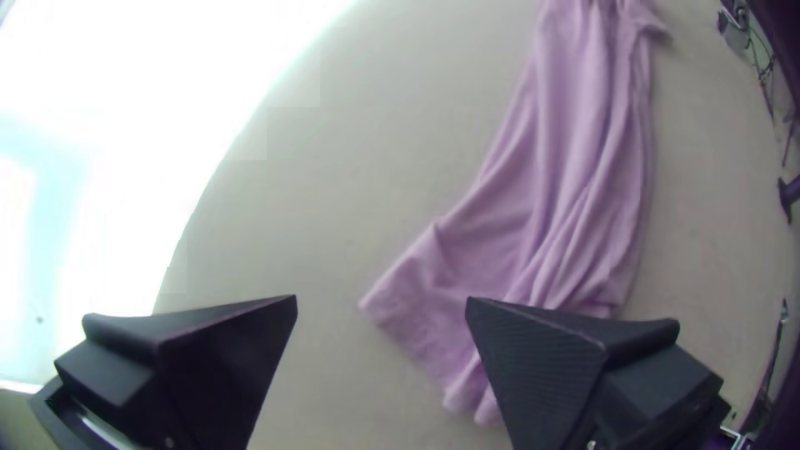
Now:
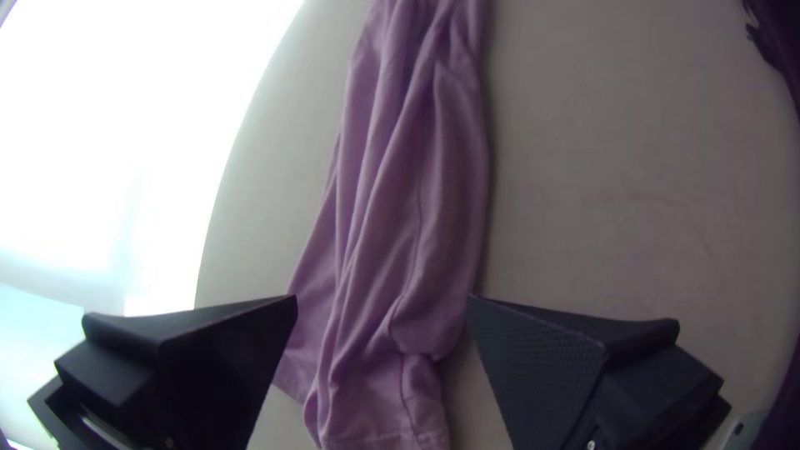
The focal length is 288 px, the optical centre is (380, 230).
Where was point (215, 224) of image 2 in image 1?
[270, 107]
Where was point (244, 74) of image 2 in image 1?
out of view
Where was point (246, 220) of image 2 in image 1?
[343, 113]
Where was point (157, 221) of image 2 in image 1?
[178, 84]
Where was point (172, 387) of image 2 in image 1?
on the gripper
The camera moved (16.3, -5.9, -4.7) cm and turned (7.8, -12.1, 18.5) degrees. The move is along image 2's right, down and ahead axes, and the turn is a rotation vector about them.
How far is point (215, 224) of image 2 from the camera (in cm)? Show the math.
Same point in image 1: (270, 107)
Lens distortion: too large to triangulate
Depth ≈ 40.8 cm
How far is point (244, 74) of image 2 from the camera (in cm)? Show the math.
Same point in image 1: out of view, so can't triangulate
Depth ≈ 53.1 cm
